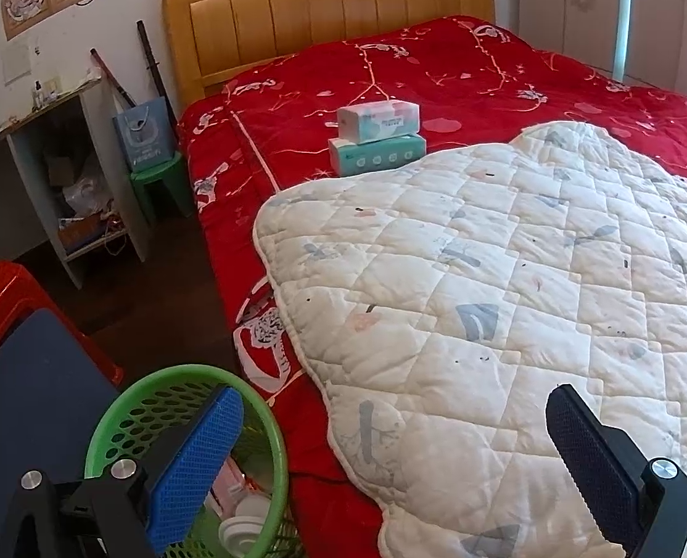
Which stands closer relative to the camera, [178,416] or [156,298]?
[178,416]

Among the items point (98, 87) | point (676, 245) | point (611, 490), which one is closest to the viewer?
point (611, 490)

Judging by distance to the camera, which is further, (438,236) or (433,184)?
(433,184)

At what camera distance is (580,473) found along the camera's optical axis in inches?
2.89

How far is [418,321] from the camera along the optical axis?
321mm

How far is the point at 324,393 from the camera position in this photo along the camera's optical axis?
335 mm

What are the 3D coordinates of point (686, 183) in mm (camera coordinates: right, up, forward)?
(681, 200, 516)

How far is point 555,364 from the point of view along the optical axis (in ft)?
0.89

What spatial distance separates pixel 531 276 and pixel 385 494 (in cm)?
26.1

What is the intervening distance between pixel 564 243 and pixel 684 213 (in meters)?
0.29

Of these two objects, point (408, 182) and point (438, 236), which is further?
point (408, 182)

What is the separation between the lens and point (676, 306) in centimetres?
29.4

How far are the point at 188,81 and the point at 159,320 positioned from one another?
1.03m

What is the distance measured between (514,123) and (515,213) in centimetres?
44.0

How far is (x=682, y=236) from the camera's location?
0.38 metres

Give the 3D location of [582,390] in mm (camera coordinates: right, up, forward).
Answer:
(185, -89, 246)

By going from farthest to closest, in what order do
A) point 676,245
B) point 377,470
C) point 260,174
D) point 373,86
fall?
point 373,86, point 260,174, point 676,245, point 377,470

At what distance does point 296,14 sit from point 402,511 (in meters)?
1.83

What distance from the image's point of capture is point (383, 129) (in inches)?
23.36

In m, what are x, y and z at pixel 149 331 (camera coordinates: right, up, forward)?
(-0.662, -0.173, 1.161)

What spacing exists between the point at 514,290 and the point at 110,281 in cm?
155.0

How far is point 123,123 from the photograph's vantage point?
136.8cm

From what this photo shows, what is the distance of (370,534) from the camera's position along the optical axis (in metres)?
0.24
